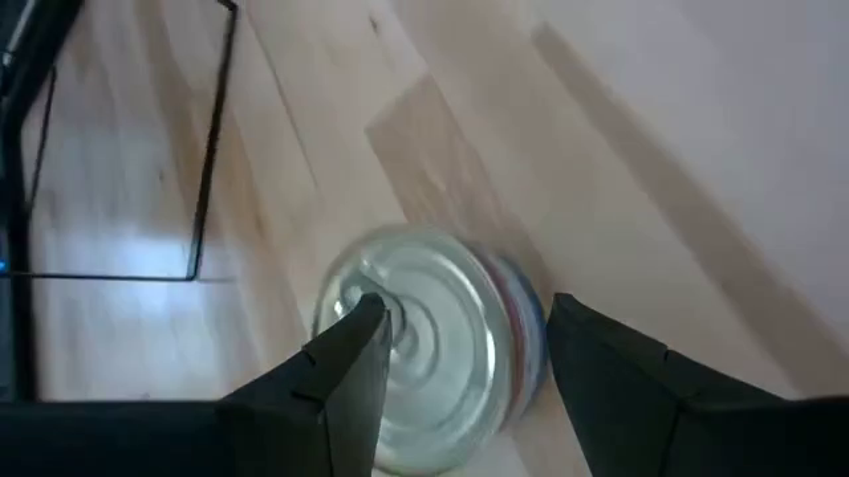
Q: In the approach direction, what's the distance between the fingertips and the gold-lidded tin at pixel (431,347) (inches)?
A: 1.1 in
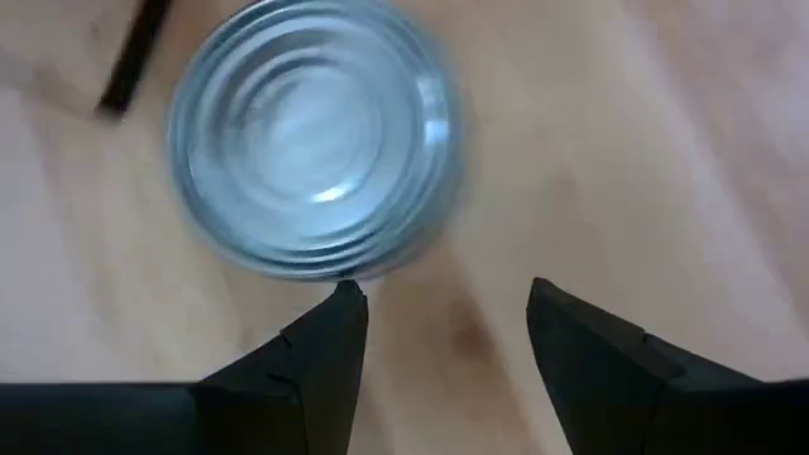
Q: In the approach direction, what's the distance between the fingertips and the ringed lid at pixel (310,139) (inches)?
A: 1.6 in
